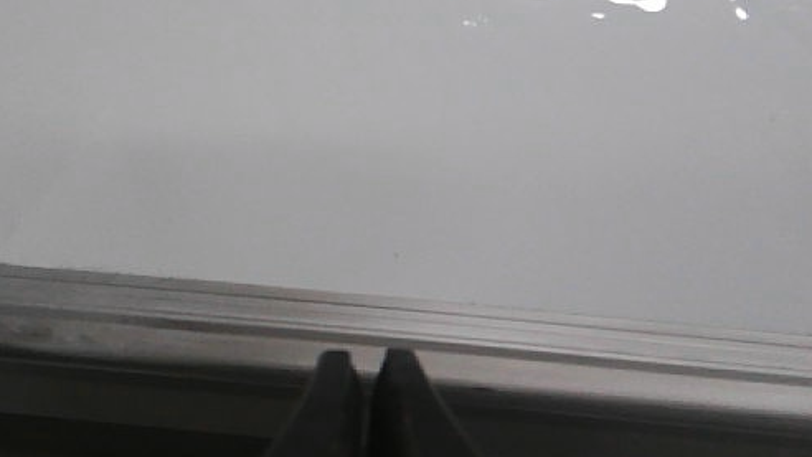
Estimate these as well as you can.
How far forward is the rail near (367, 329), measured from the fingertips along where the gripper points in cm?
About 6 cm.
